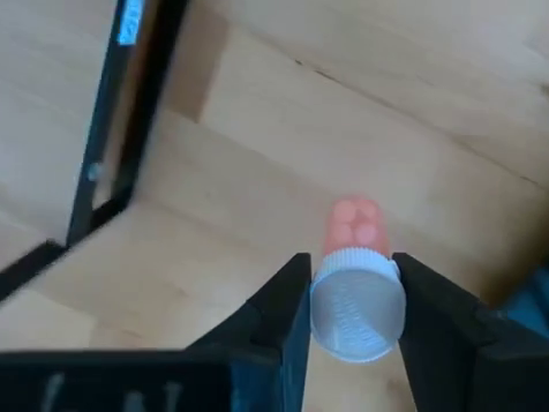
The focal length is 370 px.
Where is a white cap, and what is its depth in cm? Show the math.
Pixel: (358, 292)
Opposite edges: (358, 248), (358, 361)
Span in the image = 361 − 248 = 113 px
True span ≈ 2.8 cm
Depth = focal length × true span / span in the image = 370 × 2.8 / 113 = 9.2 cm
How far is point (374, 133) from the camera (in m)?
0.170
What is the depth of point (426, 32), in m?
0.152
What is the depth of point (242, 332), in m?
0.060
